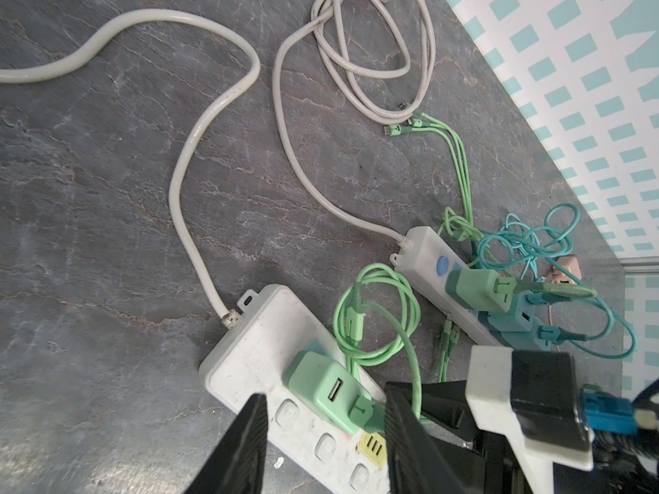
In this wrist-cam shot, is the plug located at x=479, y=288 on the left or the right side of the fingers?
Right, that's it.
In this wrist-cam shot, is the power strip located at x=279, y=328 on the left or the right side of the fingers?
Left, that's it.
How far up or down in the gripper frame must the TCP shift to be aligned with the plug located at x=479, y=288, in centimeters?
The TCP, moving up or down in gripper coordinates to center on the plug located at x=479, y=288, needs to go 6.9 cm down.
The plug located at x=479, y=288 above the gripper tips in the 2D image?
Yes.
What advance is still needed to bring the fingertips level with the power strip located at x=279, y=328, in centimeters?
Approximately 9.6 cm.
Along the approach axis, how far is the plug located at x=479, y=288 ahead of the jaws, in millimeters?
Estimated 163 mm.
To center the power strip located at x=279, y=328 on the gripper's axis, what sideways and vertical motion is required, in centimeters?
It's 2.9 cm to the left and 5.2 cm down in the gripper's frame.
